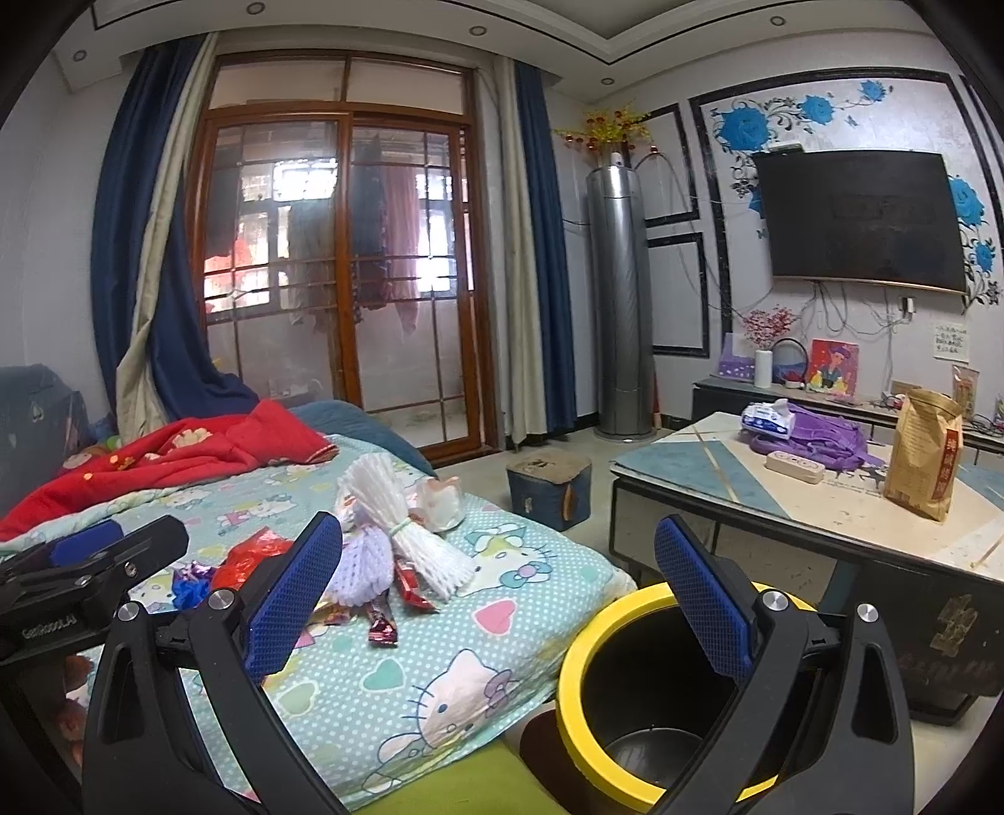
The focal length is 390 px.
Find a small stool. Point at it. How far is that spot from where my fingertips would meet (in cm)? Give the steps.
Where the fingertips would meet: at (502, 517), depth ~ 12.9 cm
Small stool: at (549, 482), depth ~ 134.9 cm
Forward = object depth - fingertip depth = 134.9 - 12.9 = 122.0 cm
Right of the fingertips ~ 17.8 cm
Down from the fingertips ~ 21.6 cm
Total distance = sqrt(forward**2 + right**2 + down**2) = sqrt(122.0**2 + 17.8**2 + 21.6**2) = 125.2 cm
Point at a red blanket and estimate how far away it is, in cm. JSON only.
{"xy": [189, 451], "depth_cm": 54.6}
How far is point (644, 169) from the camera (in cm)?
219.4
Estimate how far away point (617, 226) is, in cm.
216.5
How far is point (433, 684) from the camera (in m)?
0.20
